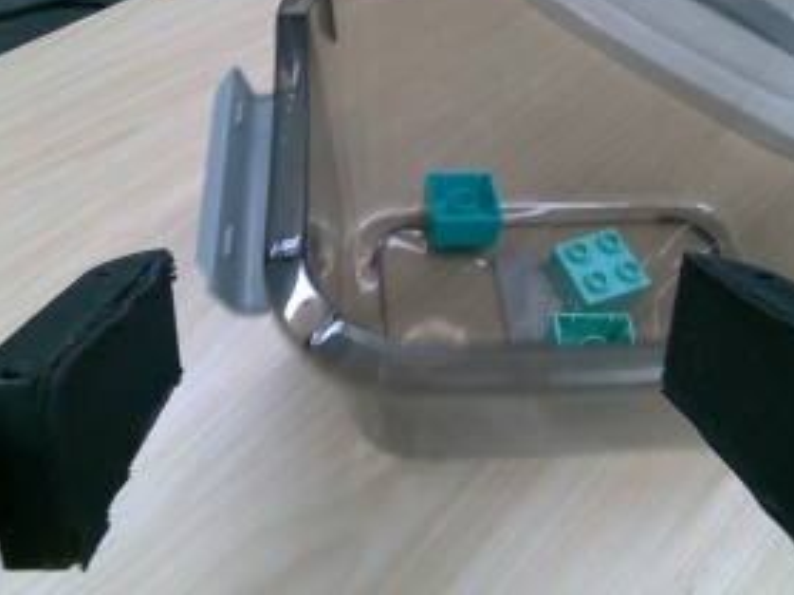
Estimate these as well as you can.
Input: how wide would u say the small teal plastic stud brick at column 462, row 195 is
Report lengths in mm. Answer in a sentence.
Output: The real-world width of the small teal plastic stud brick at column 462, row 195 is close to 32 millimetres.
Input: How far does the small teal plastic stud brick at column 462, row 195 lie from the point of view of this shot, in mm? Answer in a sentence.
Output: From the viewpoint of this photo, the small teal plastic stud brick at column 462, row 195 is 298 millimetres away.
